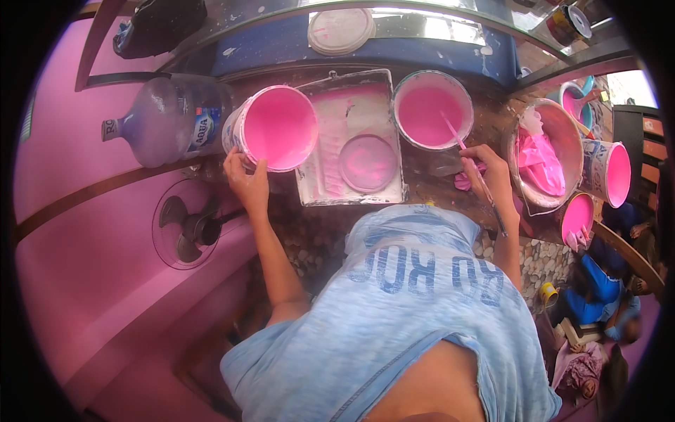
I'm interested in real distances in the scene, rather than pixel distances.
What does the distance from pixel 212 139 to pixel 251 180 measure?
1.086 ft

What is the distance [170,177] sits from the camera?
741 mm

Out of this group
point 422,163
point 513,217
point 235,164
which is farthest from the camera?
point 422,163

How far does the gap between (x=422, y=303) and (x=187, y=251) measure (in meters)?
1.157

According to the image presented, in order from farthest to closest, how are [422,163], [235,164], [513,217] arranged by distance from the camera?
[422,163] → [235,164] → [513,217]

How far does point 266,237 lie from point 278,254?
37 millimetres

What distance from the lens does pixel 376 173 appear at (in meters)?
0.539

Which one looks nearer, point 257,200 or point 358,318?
point 358,318

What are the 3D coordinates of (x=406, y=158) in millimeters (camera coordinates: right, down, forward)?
(170, -144, 553)

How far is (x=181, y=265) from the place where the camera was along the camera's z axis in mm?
871

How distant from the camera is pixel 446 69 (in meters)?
0.384

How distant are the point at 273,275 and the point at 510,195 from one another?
43.1 cm

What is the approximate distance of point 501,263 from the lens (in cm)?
28.3

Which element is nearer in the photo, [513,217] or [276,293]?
[513,217]

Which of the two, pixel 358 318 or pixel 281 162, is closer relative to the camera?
pixel 358 318

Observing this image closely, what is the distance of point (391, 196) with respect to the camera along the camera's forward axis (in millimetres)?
544

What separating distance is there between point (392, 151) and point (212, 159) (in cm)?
65.4

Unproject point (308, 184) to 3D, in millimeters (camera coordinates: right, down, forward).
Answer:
(-101, -81, 612)

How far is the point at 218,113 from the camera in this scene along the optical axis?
50.1cm

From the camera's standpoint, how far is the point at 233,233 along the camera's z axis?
1204mm

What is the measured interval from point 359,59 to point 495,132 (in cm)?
40.4

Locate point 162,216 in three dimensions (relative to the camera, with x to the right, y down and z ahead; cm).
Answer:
(-81.0, 2.1, 71.6)

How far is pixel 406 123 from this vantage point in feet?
1.485
